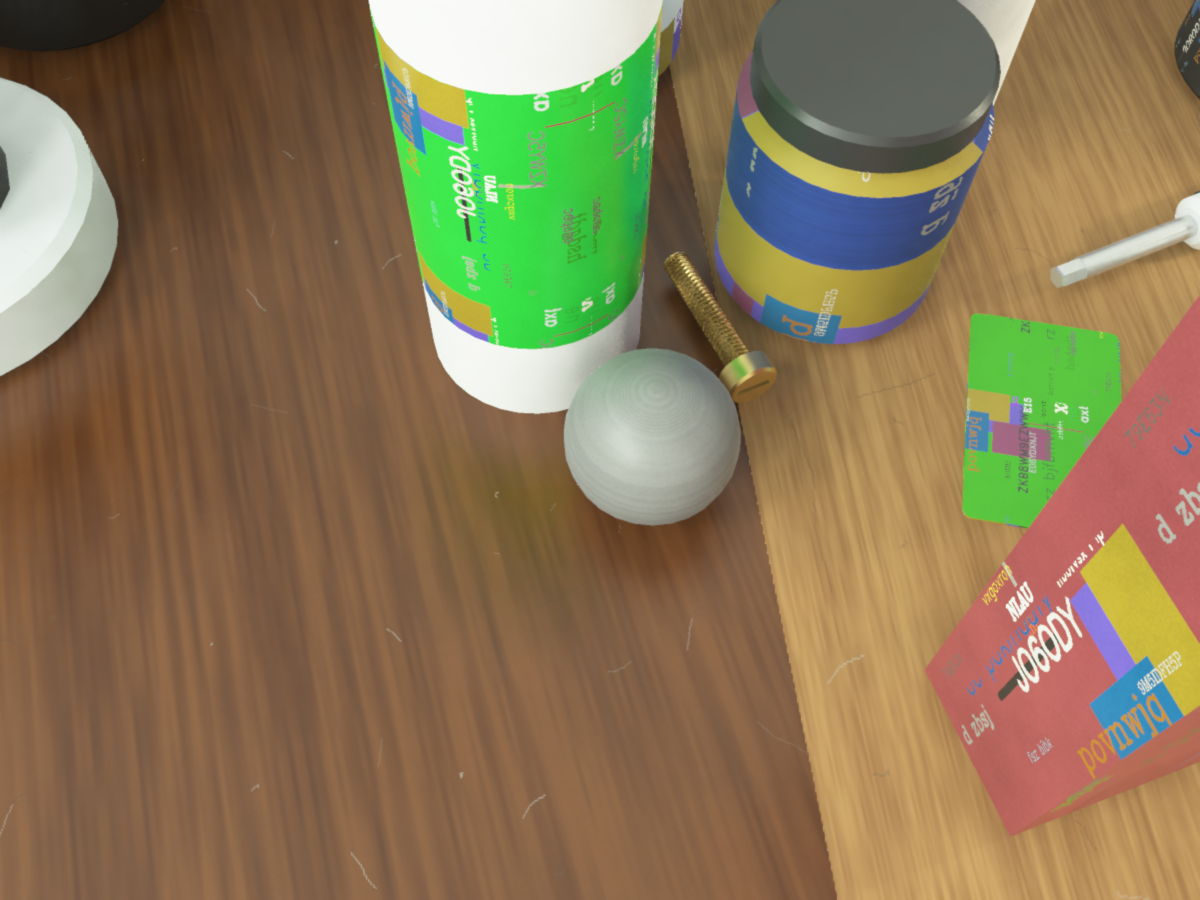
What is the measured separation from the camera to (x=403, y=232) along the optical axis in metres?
0.464

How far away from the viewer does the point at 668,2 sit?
1.536ft

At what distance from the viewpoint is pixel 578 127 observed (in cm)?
30.9

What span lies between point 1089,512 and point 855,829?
0.454 feet

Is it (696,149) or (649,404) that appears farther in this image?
(696,149)

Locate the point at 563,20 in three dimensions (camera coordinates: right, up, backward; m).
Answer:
(-0.008, 0.099, -0.277)

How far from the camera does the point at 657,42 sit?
316 millimetres

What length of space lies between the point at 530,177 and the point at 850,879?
0.218m

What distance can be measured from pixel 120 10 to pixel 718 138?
25.6cm

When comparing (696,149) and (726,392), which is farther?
(696,149)

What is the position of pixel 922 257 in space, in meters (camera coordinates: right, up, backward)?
(0.107, 0.064, -0.401)

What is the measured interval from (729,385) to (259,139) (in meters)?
0.222

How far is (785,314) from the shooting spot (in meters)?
0.424

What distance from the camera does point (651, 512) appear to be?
372 mm

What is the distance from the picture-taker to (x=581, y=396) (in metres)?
0.375

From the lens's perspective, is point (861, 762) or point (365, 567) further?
point (365, 567)

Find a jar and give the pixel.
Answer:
(851,161)

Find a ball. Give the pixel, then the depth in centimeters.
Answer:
[652, 436], 35.9 centimeters

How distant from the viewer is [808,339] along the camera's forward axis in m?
0.432
